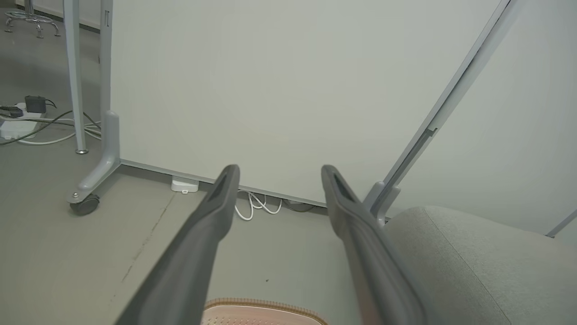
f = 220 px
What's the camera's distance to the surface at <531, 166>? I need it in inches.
34.5 inches.
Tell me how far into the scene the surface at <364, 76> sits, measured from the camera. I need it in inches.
25.7 inches.
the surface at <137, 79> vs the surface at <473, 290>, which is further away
The surface at <137, 79>.
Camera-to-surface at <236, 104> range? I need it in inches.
26.2 inches.
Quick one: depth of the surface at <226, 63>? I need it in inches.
23.9 inches.
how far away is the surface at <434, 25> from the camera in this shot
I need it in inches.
23.3 inches.
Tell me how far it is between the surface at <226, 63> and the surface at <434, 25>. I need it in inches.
23.1 inches.
